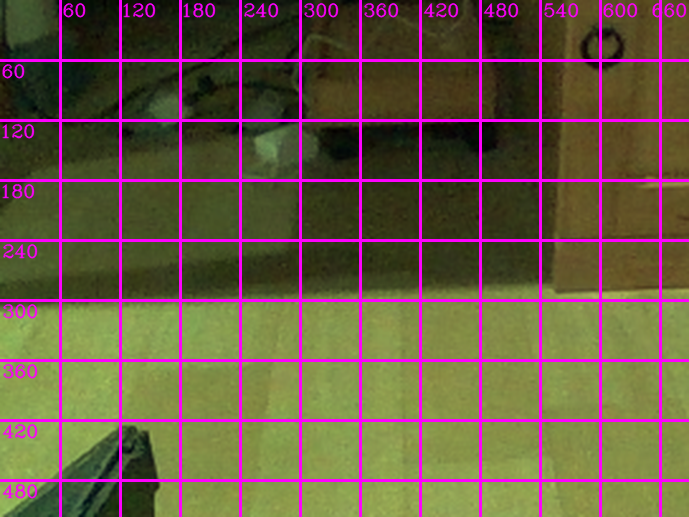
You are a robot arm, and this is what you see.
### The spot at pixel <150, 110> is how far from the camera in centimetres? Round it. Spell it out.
one hundred fifty-three centimetres

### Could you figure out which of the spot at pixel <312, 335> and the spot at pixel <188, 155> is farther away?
the spot at pixel <188, 155>

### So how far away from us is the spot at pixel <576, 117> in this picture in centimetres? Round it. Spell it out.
ninety-nine centimetres

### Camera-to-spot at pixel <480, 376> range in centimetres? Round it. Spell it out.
ninety-six centimetres

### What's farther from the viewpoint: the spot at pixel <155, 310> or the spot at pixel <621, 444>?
the spot at pixel <155, 310>

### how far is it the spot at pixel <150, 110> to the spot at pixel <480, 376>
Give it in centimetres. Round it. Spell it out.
seventy-seven centimetres

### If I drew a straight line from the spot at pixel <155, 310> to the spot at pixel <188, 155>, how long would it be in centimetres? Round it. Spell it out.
thirty-six centimetres

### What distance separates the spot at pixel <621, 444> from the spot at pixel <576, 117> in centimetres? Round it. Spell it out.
thirty-three centimetres

